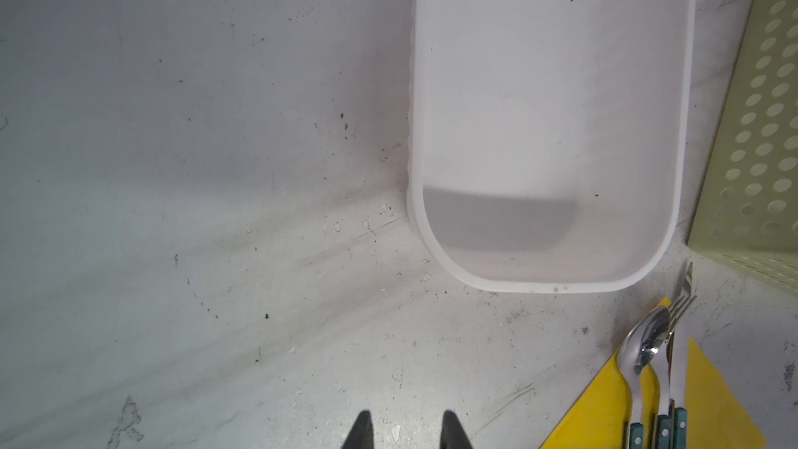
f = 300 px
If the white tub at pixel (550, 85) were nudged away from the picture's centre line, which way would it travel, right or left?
Right

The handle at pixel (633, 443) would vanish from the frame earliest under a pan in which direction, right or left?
Left

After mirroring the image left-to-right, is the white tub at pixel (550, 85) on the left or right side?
Left

